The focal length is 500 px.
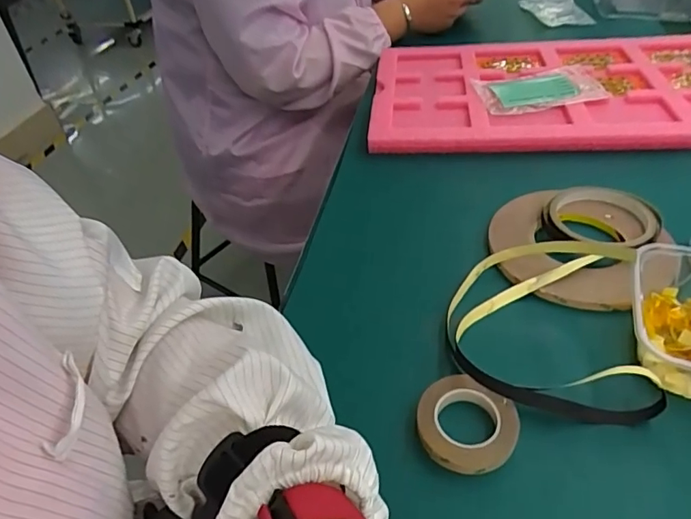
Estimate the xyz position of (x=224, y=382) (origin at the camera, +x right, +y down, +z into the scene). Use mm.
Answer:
(-63, 64, 263)

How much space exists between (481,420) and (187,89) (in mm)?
824

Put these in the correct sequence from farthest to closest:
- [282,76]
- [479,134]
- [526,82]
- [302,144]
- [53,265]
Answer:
[302,144]
[282,76]
[526,82]
[479,134]
[53,265]

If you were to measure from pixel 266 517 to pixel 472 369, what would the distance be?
0.575ft

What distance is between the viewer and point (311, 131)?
91.3cm

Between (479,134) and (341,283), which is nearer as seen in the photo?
(479,134)

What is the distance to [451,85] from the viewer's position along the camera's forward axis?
677mm

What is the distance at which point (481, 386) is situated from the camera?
0.333 m

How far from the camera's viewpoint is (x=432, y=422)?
0.323 meters

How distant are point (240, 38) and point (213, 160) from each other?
0.801 feet

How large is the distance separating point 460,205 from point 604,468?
305 millimetres

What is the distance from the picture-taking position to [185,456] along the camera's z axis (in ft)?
0.896

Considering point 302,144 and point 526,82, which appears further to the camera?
point 302,144

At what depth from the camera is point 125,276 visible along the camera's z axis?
33.8cm

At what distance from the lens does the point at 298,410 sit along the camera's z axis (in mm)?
285

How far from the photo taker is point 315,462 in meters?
0.230

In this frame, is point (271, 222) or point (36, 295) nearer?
point (36, 295)

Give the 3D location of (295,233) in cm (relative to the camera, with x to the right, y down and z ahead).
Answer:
(-9.9, -5.3, 100.8)

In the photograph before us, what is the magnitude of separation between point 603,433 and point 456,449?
3.88 inches

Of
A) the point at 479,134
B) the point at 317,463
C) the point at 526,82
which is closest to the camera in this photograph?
the point at 317,463

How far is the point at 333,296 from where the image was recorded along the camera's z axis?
2.297ft

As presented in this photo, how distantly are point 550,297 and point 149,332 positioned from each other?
0.298 meters

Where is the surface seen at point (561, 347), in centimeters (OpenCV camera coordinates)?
(16.4, 6.7, 38.2)
